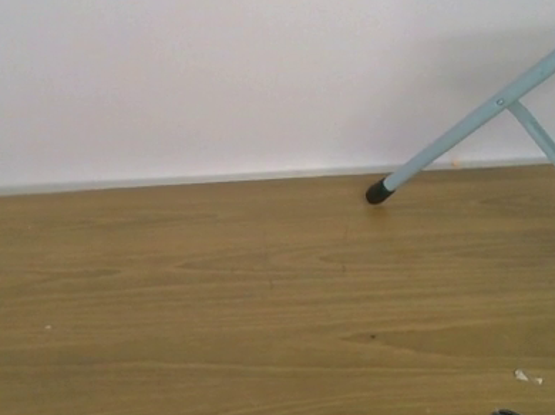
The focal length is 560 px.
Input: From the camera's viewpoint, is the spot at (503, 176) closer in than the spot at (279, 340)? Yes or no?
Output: no
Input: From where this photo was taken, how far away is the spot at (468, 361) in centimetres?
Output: 41.3 cm
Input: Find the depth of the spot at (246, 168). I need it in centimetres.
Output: 62.0 cm
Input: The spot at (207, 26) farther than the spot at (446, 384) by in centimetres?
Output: 12.8 cm
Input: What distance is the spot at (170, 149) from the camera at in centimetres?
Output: 59.6 cm
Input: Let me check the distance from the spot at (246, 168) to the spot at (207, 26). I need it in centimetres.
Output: 16.0 cm
